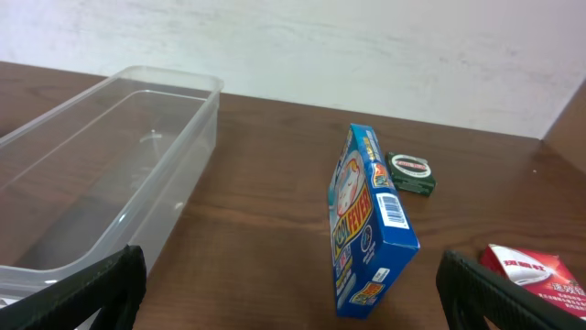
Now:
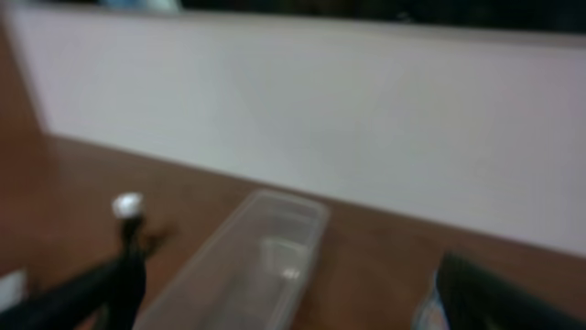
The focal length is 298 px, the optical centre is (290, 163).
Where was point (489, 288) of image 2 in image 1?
on the gripper
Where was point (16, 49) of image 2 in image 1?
out of view
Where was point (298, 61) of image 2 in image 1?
out of view
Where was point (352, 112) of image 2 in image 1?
out of view
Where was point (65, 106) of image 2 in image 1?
out of view
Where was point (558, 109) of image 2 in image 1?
out of view
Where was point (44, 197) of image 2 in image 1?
out of view
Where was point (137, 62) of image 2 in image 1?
out of view
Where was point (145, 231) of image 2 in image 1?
out of view
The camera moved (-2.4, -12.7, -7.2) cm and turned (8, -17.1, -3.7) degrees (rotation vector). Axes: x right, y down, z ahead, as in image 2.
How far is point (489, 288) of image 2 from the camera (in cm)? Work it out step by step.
Same point in image 1: it moves with the camera, so can't triangulate
Depth by eye ≈ 6.8 cm
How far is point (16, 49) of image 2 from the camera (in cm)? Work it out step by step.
Same point in image 1: out of view, so can't triangulate
Depth by eye ≈ 77.9 cm
